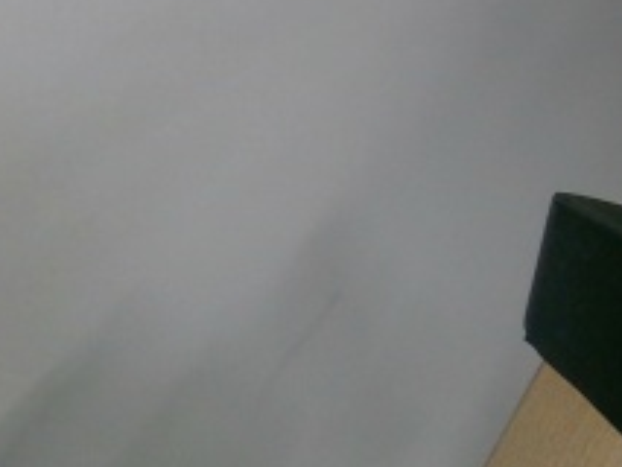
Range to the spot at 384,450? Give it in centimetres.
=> It's roughly 13.5 centimetres from the lens.
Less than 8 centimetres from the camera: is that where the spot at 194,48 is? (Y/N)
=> N
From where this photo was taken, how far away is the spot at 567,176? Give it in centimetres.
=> The spot at 567,176 sits about 18.9 centimetres away.
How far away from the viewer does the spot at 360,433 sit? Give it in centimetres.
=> Its depth is about 13.6 centimetres.
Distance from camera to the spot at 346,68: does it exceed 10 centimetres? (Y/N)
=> Y
